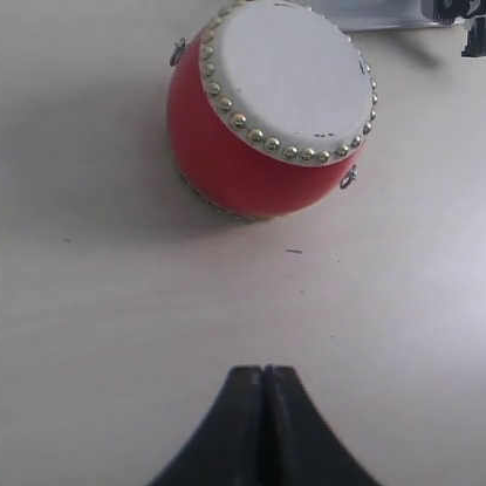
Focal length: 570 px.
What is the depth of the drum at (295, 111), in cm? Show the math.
Real span ≈ 13.4 cm
Opposite edges: (167, 99), (372, 119)
Apparent span = √((372 - 167)² + (119 - 99)²) = 206 px
Distance = focal length × real span / apparent span = 570 × 13.4 / 206 = 37.1 cm
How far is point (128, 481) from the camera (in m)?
0.344
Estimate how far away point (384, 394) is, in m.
0.427
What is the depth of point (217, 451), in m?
0.082
